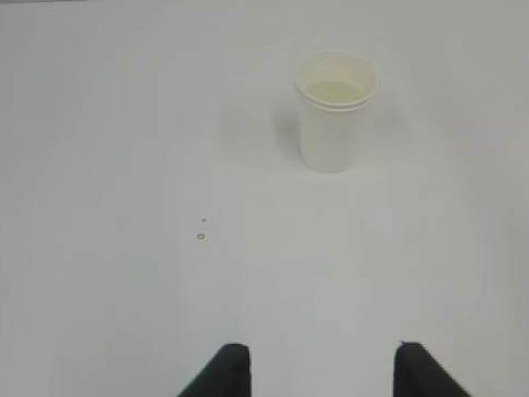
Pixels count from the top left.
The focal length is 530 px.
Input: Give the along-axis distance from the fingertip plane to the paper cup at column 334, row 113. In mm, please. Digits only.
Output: 337
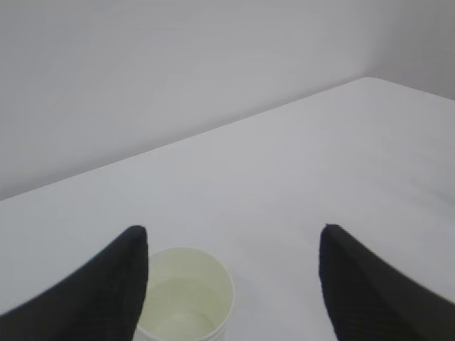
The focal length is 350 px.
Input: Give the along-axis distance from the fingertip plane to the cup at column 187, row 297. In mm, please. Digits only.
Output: 123
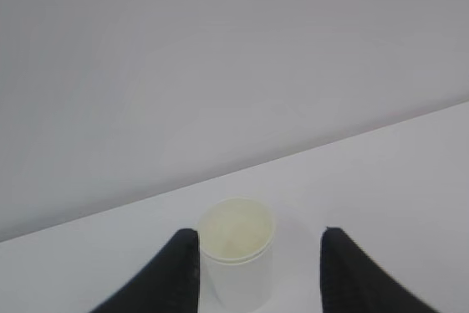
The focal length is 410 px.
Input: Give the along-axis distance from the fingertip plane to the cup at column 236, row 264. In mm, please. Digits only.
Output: 170
